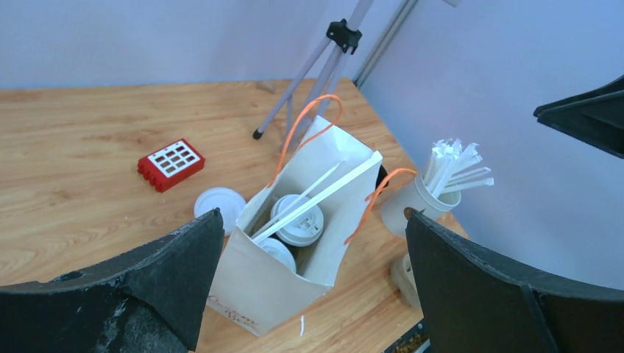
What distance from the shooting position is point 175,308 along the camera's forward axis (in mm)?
97

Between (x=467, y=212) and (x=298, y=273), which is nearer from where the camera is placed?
(x=298, y=273)

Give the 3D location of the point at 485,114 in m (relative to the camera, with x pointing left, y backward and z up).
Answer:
(-0.431, -0.813, 0.168)

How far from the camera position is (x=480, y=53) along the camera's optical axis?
78.7 cm

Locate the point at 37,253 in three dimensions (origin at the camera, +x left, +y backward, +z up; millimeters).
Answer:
(395, -444, -104)

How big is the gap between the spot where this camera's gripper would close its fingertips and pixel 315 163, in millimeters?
346

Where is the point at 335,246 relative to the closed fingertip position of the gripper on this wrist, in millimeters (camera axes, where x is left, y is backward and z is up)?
(-22, -230, -62)

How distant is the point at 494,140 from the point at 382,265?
44.1cm

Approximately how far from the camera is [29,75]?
1.841 ft

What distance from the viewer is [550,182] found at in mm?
735

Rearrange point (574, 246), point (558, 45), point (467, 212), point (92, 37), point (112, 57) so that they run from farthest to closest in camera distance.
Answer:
1. point (467, 212)
2. point (574, 246)
3. point (558, 45)
4. point (112, 57)
5. point (92, 37)

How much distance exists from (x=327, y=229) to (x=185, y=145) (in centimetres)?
32.1

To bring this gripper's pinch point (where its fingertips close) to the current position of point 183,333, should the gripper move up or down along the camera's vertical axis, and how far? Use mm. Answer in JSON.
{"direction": "down", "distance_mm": 33}

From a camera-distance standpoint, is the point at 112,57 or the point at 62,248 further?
the point at 112,57

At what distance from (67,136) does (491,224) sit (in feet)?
3.247

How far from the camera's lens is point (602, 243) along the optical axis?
0.684 metres

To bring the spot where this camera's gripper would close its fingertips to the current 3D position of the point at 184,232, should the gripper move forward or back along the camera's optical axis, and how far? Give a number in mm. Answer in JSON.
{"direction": "back", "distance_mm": 41}

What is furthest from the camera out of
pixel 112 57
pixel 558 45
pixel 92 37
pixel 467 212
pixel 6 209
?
pixel 467 212

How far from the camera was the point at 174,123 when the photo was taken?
667mm

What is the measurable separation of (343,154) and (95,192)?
0.415 metres

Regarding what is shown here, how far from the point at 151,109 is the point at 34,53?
0.196 m

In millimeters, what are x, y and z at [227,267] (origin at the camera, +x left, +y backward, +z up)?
(106, -372, -103)

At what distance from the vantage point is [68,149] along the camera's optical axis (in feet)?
1.784

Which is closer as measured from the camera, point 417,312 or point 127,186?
point 127,186

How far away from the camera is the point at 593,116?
0.995 ft

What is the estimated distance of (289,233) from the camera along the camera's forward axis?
19.35 inches

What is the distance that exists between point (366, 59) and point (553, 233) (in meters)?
0.716
